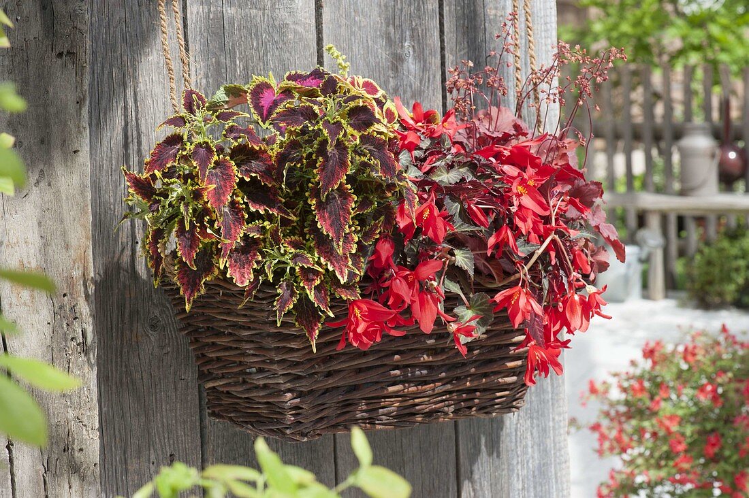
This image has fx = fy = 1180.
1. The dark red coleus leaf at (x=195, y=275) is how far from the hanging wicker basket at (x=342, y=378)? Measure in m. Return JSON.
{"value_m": 0.21}
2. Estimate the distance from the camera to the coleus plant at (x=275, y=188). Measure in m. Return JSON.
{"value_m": 1.31}
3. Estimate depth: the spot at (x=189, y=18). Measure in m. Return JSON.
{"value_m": 1.48}
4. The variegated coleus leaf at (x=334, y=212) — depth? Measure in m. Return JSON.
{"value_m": 1.28}
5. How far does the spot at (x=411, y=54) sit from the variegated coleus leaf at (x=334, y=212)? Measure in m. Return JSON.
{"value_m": 0.42}
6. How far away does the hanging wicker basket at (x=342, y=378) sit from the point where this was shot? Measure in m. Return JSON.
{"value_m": 1.37}
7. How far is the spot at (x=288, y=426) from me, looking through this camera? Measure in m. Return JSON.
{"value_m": 1.38}
